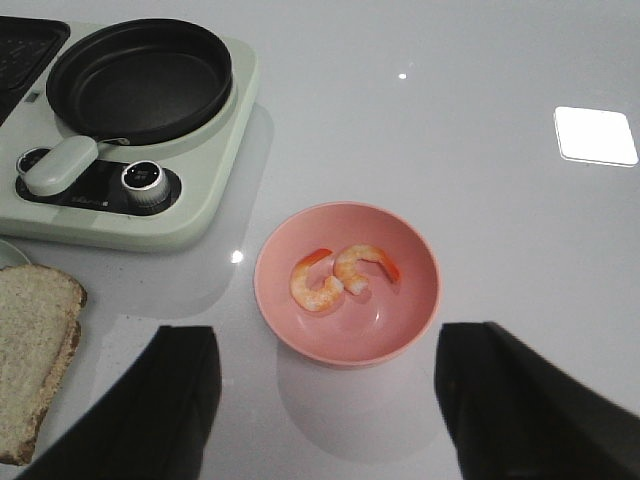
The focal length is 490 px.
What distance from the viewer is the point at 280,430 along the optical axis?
1.154 ft

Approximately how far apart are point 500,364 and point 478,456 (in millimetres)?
19

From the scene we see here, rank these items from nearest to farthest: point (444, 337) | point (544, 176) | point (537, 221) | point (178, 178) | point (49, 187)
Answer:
point (444, 337) → point (49, 187) → point (178, 178) → point (537, 221) → point (544, 176)

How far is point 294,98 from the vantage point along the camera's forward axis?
55.5cm

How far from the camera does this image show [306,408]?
1.182 ft

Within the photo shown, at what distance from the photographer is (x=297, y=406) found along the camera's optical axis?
361mm

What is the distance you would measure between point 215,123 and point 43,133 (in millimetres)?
150

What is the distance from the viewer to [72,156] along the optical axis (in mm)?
369

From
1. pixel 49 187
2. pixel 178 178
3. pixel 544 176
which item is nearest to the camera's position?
pixel 49 187

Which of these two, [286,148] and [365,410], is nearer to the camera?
[365,410]

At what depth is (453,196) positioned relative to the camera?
47.4cm

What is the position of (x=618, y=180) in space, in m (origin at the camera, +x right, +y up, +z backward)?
(0.294, 0.047, -0.485)

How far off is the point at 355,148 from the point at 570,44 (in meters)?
0.324

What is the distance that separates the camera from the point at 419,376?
37.3 centimetres

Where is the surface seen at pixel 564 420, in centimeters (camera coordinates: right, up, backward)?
(3.9, -3.0, -7.7)

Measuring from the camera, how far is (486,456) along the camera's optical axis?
0.273ft

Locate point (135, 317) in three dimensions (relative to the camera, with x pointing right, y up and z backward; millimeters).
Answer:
(-147, -72, -402)

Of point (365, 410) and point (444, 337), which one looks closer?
point (444, 337)

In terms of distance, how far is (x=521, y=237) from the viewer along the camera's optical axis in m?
0.447

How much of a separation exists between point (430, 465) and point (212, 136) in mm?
312

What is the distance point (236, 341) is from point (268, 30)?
41.6 centimetres

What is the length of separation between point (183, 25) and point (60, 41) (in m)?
0.134

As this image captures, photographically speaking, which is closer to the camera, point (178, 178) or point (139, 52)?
point (178, 178)
